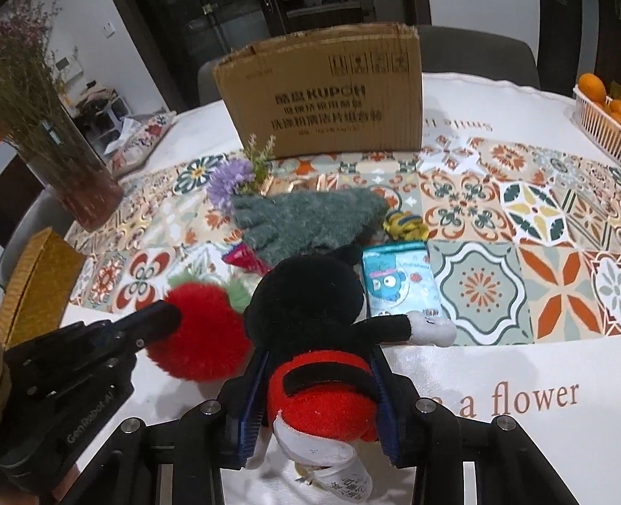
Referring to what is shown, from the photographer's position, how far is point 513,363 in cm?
15.9

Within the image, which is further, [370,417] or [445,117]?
[445,117]

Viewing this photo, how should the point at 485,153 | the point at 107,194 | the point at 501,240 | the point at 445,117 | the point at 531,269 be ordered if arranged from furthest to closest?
the point at 107,194 → the point at 445,117 → the point at 485,153 → the point at 501,240 → the point at 531,269

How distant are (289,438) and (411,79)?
0.314m

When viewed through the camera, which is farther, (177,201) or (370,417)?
(177,201)

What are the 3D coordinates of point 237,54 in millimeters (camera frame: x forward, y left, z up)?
(315, 103, 284)

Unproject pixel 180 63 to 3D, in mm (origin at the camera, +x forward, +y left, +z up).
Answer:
(1326, 815, 1217)

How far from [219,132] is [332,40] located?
1.106ft

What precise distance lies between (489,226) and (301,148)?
0.245 metres

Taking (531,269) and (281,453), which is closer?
(281,453)

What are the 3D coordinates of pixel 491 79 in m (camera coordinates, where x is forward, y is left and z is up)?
(0.481, -0.435, 0.444)

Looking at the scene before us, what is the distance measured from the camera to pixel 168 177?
0.440 m

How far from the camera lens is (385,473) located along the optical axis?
0.140 m

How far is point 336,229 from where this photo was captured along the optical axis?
0.209 metres

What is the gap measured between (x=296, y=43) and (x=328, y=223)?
32.4 cm

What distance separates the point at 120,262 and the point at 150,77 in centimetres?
163.1

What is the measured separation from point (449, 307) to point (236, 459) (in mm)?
194

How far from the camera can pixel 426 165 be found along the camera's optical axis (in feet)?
0.995

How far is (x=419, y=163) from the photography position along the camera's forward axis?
308mm

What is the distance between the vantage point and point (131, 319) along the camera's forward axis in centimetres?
13.7

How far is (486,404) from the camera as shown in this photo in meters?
0.149

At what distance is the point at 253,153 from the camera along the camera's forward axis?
1.237 feet

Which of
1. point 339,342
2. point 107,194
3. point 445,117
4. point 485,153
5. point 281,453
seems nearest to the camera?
point 339,342
